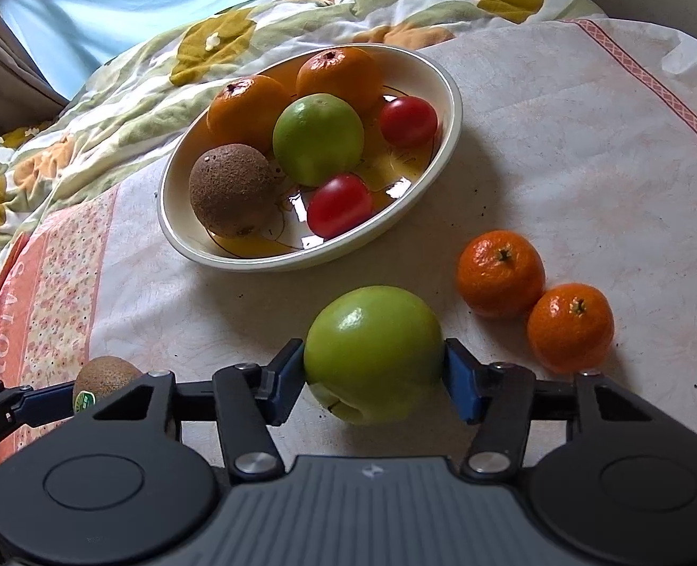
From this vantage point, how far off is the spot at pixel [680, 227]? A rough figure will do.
Roughly 16 cm
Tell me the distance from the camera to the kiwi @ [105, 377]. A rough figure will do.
Roughly 14 cm
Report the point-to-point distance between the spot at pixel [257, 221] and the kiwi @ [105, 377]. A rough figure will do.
Roughly 11 cm
